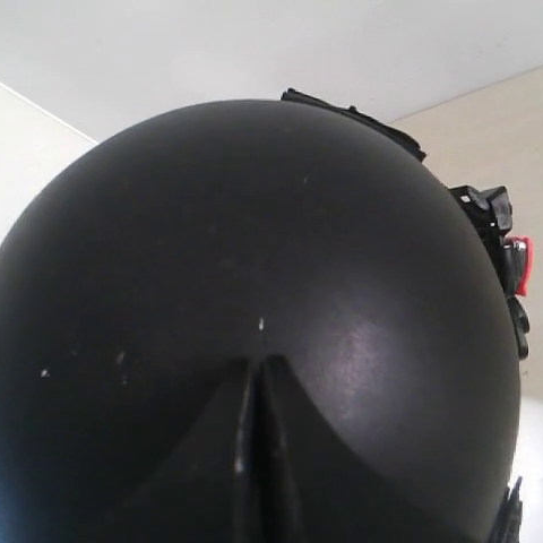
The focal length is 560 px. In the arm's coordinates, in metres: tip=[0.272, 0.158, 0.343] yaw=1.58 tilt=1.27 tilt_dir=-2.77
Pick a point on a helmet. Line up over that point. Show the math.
Helmet: pixel (240, 333)
Spot straight below the gripper: (254, 397)
Offset right in the image: about 0.012 m, ignoring height (the point only appears left of the landing spot because of the viewpoint)
Offset up in the image: about 0.004 m
Image right, in the arm's axes = (cos(yaw), sin(yaw)) = (cos(1.58), sin(1.58)) = (-0.009, 1.000)
Image up, in the arm's axes = (-sin(yaw), cos(yaw)) = (-1.000, -0.009)
Move = offset right * image right + offset up * image up = 0.012 * (-0.009, 1.000) + 0.004 * (-1.000, -0.009) = (-0.004, 0.012) m
New position = tip + move = (0.272, 0.158) + (-0.004, 0.012) = (0.268, 0.170) m
Distance to move = sqrt((-0.004)^2 + 0.012^2) = 0.013 m
Lined up before the move (within 0.02 m)? 0.013 < 0.02, so yes
